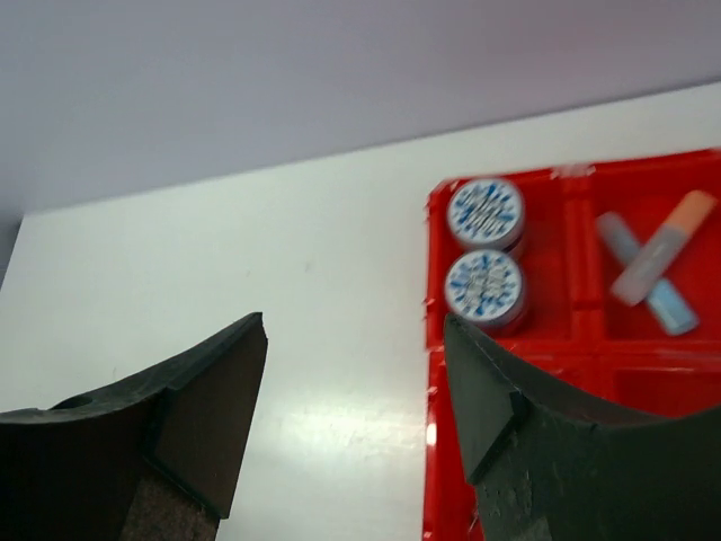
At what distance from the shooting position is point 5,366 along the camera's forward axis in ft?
2.135

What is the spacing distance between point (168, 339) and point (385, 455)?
31.5cm

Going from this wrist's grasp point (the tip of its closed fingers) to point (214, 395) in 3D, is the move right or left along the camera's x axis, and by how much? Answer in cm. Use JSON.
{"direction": "left", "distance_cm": 3.0}

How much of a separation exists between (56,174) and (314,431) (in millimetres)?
498

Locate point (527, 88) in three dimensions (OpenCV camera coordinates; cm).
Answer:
(15.3, -17.3, 42.6)

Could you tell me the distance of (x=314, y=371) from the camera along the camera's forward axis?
0.467 m

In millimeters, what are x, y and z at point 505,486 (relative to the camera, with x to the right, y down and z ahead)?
(25, 40, 81)

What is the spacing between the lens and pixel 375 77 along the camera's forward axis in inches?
16.45

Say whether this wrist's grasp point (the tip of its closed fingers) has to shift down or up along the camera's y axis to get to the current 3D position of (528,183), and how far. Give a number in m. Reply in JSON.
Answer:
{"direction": "up", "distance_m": 0.096}

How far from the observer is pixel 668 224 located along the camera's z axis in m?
0.367

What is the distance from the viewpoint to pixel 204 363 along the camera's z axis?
98 millimetres

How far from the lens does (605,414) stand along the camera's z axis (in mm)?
67

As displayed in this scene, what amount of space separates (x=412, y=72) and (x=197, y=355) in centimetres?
37.7

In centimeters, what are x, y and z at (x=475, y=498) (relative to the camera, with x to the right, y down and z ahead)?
(2.5, 5.4, 10.3)

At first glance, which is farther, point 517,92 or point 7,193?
point 7,193

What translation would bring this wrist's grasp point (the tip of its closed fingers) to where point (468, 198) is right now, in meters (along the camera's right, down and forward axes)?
(0.091, -0.079, 0.239)

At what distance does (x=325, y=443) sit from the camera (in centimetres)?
43.7

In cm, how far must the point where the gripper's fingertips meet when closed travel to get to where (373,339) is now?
31.0

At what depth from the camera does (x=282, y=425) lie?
0.461 metres

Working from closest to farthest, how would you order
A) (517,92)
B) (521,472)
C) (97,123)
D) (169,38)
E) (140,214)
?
(521,472), (169,38), (517,92), (97,123), (140,214)

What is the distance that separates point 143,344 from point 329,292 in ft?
0.879

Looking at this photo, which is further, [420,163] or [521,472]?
[420,163]

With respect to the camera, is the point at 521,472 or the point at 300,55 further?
the point at 300,55

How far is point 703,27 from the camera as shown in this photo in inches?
14.05

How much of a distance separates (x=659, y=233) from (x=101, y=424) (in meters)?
0.418

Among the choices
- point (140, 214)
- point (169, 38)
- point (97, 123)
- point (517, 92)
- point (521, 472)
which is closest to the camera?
point (521, 472)

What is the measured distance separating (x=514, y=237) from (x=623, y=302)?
10.9cm
